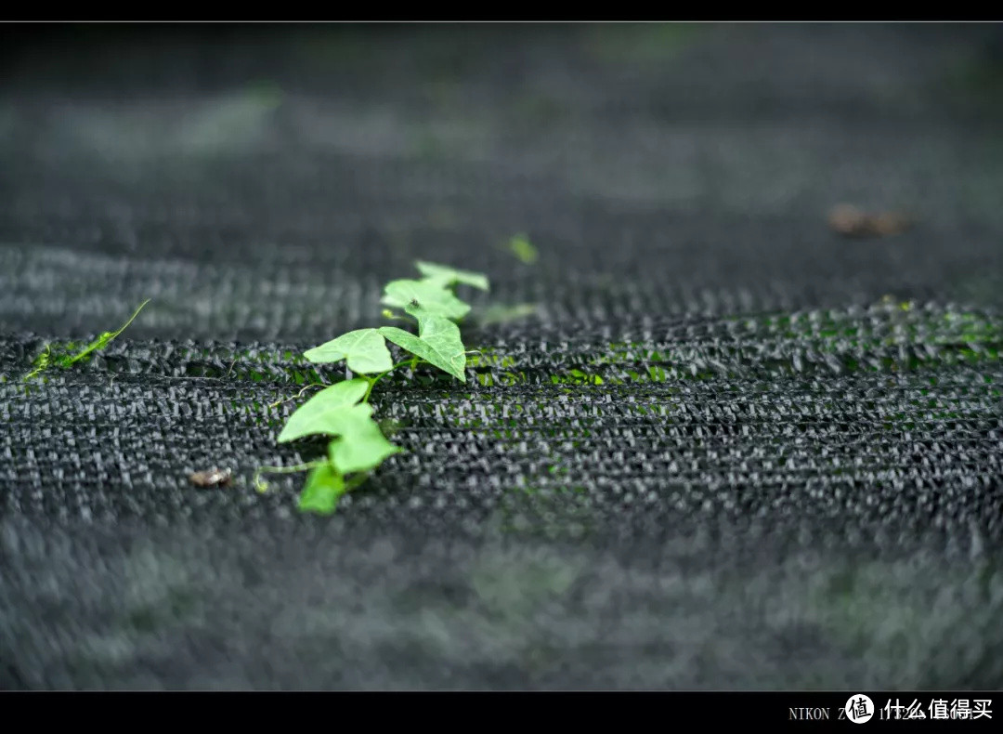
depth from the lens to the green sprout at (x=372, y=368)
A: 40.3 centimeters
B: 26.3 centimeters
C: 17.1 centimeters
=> B
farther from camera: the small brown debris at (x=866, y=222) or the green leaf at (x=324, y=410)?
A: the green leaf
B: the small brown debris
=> B
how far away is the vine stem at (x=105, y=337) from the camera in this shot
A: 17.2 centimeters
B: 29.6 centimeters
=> B
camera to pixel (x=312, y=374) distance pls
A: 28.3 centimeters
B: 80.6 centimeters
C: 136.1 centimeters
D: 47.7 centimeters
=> A
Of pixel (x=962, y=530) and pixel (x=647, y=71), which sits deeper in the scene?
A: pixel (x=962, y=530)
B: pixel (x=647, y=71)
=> B
